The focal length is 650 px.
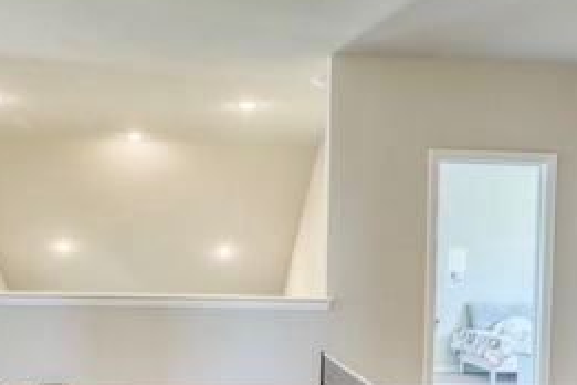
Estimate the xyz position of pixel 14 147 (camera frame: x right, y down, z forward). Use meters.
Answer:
(-2.93, -0.46, 6.83)

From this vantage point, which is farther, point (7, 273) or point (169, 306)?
point (7, 273)

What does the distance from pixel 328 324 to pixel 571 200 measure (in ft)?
5.98

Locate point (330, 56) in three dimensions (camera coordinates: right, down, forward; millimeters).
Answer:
(247, -829, 4349)

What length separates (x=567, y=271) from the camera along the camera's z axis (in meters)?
4.42

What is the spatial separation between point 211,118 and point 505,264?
3.26 metres

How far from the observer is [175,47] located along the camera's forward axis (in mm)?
4146

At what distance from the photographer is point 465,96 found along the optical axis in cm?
449

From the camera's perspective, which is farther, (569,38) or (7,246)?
(7,246)

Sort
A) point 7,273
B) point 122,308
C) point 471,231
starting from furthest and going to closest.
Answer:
point 7,273
point 471,231
point 122,308

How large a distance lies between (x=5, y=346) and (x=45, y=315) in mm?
313

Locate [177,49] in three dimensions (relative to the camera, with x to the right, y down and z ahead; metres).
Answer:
(-0.71, -0.86, 4.19)

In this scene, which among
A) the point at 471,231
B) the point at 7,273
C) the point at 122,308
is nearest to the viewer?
the point at 122,308

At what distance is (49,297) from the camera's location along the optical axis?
392cm

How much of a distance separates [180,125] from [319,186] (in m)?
1.70

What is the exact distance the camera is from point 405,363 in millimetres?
4161

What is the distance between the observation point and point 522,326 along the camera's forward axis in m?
6.47

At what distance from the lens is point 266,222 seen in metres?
7.76

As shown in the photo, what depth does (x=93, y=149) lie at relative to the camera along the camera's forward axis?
22.9 feet

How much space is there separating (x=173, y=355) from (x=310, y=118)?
2789 millimetres

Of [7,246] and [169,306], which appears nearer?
[169,306]

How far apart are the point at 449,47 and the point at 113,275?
5274mm

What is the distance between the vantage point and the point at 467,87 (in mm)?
4493
